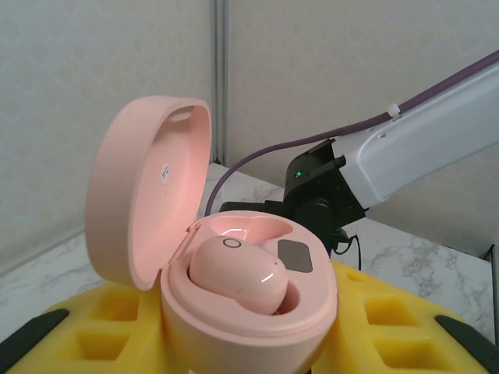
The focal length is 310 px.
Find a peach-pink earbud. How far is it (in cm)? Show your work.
Location: (232, 268)
Endpoints: (195, 250), (285, 292)
Apparent span = sqrt((285 - 195)^2 + (292 - 250)^2) = 99 px
Physical span: about 2.0 cm
Distance = focal length * physical span / apparent span = 310 * 2.0 / 99 = 6.3 cm
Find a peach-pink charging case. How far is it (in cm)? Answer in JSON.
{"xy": [144, 235], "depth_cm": 7.1}
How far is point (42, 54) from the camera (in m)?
0.479
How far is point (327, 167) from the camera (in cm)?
25.8
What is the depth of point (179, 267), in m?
0.066
